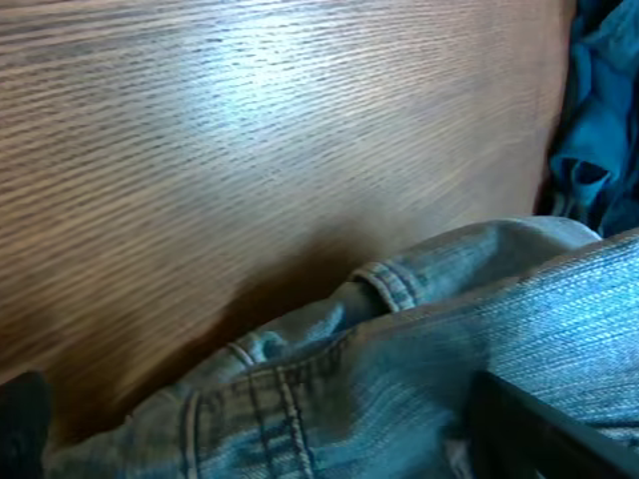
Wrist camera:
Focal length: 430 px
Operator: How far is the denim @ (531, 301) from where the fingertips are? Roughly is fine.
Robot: 6 cm
